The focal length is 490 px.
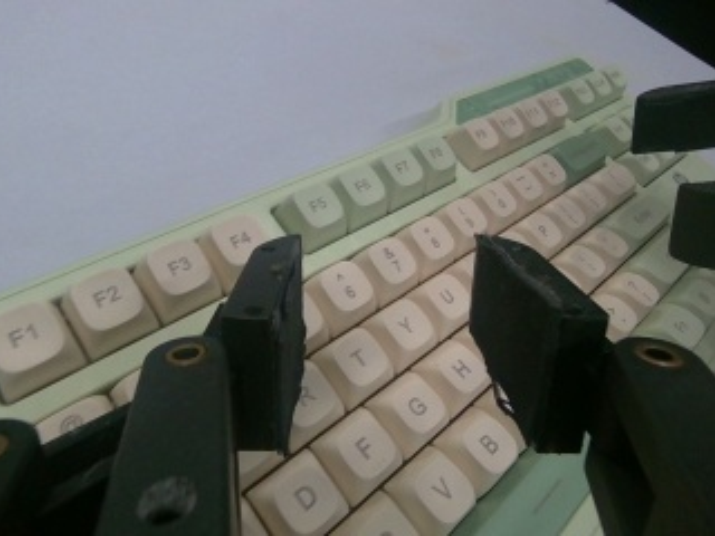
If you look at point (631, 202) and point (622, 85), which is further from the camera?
point (622, 85)

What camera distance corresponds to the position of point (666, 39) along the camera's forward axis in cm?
47.3

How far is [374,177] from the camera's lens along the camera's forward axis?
164 mm

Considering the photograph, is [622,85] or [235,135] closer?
[235,135]

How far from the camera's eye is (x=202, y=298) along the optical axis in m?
0.13

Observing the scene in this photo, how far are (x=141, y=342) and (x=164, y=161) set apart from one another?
0.10 meters

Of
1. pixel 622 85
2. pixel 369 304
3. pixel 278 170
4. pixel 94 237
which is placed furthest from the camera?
pixel 622 85

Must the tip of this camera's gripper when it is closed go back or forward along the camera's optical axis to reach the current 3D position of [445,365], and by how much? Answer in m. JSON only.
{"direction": "forward", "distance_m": 0.027}

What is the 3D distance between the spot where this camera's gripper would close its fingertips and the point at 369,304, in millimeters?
31

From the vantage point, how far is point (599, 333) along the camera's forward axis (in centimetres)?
7.3

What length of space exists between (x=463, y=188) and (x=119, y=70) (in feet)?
0.55

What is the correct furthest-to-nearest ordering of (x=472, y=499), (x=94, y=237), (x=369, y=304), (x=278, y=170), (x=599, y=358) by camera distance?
1. (x=278, y=170)
2. (x=94, y=237)
3. (x=369, y=304)
4. (x=472, y=499)
5. (x=599, y=358)

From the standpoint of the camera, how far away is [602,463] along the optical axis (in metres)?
0.07

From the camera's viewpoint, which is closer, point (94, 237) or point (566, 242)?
point (94, 237)

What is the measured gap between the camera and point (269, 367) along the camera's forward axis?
0.245 ft

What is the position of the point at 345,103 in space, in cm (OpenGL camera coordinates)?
(-0.7, 8.5, -25.1)

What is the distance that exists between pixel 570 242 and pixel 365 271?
9.5cm

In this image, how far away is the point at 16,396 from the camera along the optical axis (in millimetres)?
104

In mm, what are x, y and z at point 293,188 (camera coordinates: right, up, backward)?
(-21, 26, -158)

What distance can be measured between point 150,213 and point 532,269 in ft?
0.47

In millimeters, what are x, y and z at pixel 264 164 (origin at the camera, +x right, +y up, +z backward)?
(-41, 45, -210)

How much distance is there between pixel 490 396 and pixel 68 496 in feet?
0.37

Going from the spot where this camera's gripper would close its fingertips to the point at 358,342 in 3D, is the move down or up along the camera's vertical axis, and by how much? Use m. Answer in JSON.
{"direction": "down", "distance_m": 0.019}

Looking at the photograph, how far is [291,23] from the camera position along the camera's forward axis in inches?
11.14

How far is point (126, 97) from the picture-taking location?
21.1 cm

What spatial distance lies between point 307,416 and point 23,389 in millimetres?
64

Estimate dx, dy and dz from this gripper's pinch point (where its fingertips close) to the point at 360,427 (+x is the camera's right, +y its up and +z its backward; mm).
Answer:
(-5, -38, -10)
